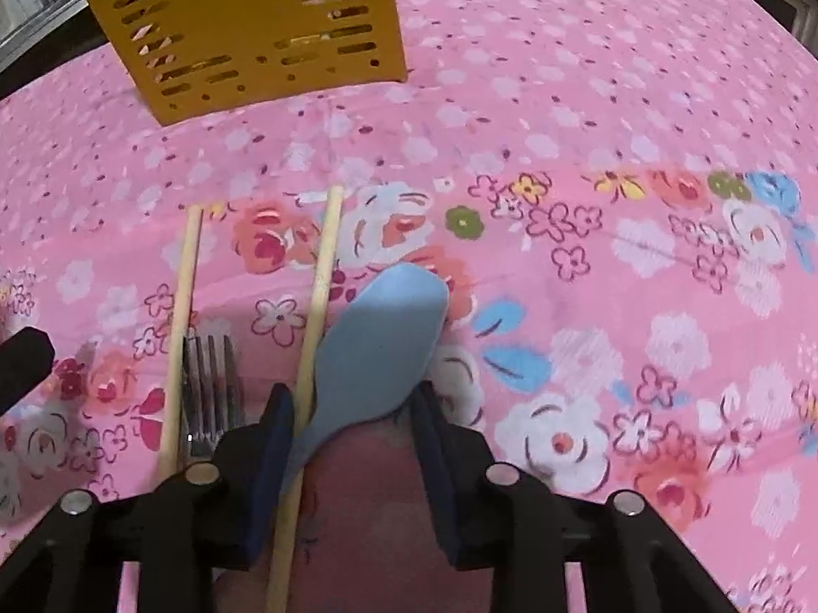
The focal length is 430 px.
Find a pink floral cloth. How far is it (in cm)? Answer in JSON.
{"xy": [662, 221], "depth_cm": 13.4}
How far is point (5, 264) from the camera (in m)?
0.204
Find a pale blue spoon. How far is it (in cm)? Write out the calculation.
Pixel: (374, 357)
Endpoints: (316, 352), (392, 412)
Span in pixels = √((392 − 316)² + (412 − 352)²) = 97 px
Physical span ≈ 3.1 cm
Distance = focal length × physical span / span in pixels = 430 × 3.1 / 97 = 13.7 cm
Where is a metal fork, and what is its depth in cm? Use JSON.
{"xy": [210, 378], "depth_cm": 13.8}
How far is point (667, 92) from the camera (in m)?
0.171
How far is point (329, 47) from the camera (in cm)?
19.5
